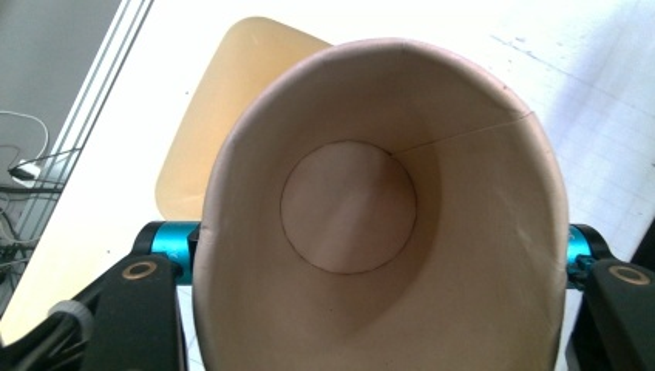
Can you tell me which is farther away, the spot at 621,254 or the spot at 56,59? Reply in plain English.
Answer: As for the spot at 621,254 and the spot at 56,59, the farther away is the spot at 56,59.
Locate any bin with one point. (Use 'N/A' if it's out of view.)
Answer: 209,116
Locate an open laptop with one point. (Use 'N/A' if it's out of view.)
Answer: N/A
